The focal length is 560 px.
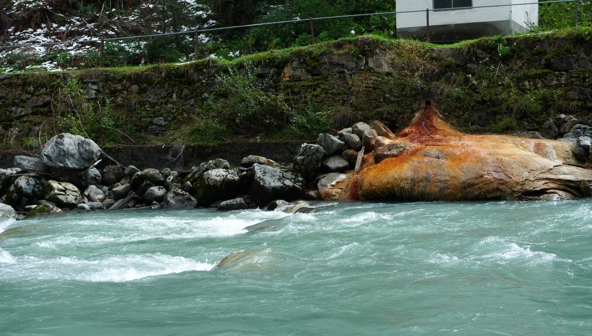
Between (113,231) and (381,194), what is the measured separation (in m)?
4.62

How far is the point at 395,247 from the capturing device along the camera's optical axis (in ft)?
19.6

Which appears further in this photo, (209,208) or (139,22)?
(139,22)

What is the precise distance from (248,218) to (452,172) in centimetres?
359

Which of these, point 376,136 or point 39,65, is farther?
point 39,65

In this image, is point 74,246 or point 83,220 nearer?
point 74,246

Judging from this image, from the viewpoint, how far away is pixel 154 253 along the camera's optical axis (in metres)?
6.50

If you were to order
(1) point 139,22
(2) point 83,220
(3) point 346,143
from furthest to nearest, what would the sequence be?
(1) point 139,22
(3) point 346,143
(2) point 83,220

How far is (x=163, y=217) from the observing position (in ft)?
32.3

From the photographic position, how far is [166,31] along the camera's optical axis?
1911 cm

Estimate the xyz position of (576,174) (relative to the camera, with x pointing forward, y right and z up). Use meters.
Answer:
(9.33, 4.65, -0.11)

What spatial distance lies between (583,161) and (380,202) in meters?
3.57

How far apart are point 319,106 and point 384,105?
158 cm

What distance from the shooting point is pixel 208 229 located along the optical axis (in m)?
8.19

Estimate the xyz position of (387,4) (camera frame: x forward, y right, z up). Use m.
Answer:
(18.31, 2.99, 5.32)

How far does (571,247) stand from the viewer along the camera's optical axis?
5.51 meters

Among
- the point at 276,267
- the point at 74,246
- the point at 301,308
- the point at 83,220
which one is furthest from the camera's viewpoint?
the point at 83,220

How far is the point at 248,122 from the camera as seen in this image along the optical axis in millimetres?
14023

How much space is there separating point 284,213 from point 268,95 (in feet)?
17.4

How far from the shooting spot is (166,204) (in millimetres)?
11281

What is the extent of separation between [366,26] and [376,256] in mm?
12985

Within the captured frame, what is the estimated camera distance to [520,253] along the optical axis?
530 cm

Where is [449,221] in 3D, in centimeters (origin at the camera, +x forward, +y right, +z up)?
(745, 203, -71)
